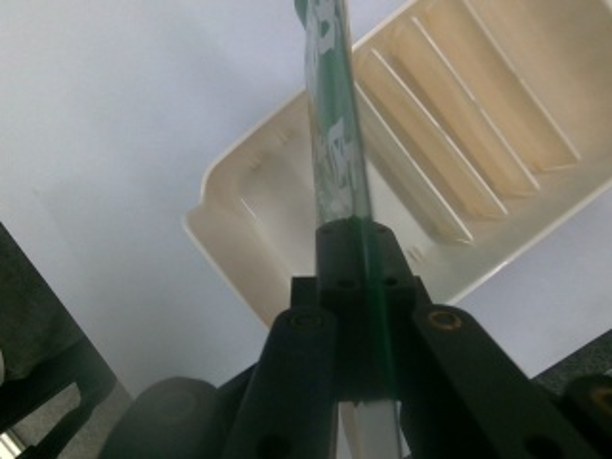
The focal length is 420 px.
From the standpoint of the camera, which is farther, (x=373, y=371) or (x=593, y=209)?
(x=593, y=209)

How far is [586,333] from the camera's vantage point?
30.7 cm

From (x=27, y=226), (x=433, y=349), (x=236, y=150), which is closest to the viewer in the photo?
(x=433, y=349)

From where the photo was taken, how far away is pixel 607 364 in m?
1.04

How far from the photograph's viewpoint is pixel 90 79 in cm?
30.4

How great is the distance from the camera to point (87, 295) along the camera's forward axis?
1.070ft

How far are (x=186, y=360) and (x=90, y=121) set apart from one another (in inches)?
7.64

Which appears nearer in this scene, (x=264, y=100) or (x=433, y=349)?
(x=433, y=349)

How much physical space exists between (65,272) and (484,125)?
0.32m

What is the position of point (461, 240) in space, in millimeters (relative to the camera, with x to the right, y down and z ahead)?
(100, 7, 265)

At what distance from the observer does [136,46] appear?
29.8 centimetres

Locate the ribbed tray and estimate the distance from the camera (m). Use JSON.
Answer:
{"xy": [523, 106], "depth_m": 0.263}

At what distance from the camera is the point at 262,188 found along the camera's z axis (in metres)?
0.30

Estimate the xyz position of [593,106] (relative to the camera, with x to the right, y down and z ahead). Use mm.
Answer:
(172, -74, 243)

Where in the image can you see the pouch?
[333, 144]

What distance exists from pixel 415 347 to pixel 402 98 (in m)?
0.23

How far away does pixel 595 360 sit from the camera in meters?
1.04

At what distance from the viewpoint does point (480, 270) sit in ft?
0.72

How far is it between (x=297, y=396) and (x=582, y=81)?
0.890 feet
